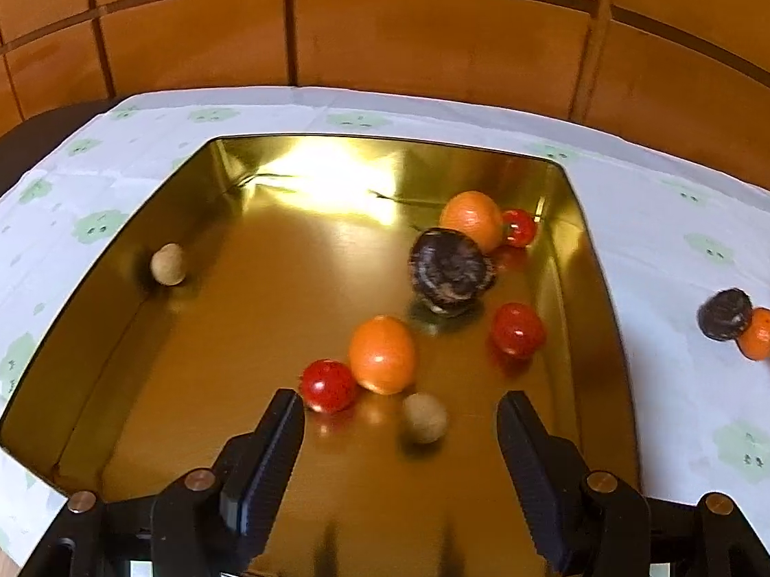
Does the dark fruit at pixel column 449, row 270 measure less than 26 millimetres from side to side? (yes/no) no
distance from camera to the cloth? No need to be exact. 194 millimetres
